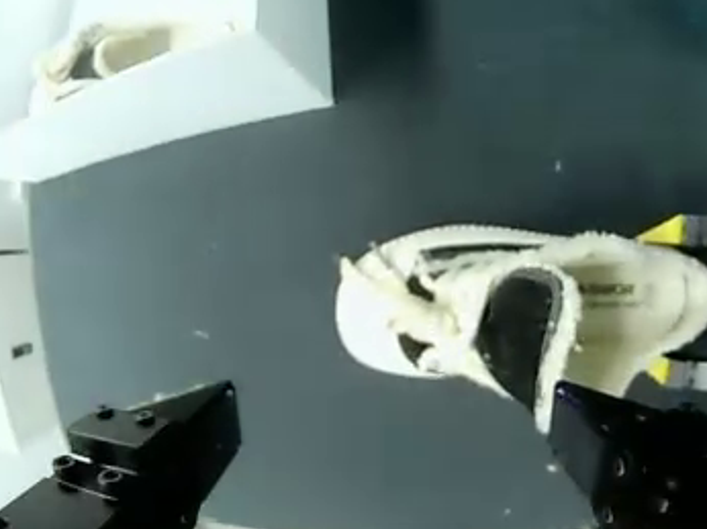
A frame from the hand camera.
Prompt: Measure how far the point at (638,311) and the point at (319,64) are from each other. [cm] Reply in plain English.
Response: 29.3 cm or so.

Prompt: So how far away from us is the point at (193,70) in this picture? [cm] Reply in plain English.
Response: The depth is 21.4 cm.

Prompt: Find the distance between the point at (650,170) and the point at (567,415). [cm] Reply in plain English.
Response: ~26.9 cm

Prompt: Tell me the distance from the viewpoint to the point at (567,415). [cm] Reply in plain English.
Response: The depth is 9.1 cm.

